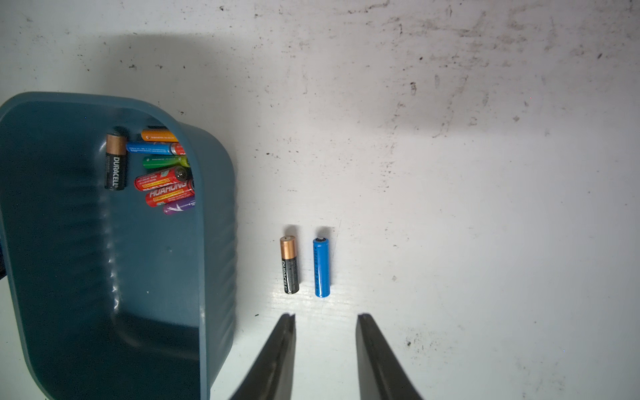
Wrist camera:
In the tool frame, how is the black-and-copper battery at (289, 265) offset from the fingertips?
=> left by 28 millimetres, then down by 49 millimetres, then forward by 90 millimetres
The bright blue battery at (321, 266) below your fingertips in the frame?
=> no
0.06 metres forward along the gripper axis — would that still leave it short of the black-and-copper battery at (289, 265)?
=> yes
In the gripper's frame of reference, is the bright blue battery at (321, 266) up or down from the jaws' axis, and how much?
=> down by 47 millimetres
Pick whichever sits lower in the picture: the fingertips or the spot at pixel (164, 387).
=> the spot at pixel (164, 387)
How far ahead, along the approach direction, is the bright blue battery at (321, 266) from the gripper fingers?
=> 87 millimetres
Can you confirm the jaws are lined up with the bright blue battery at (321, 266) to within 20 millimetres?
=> no
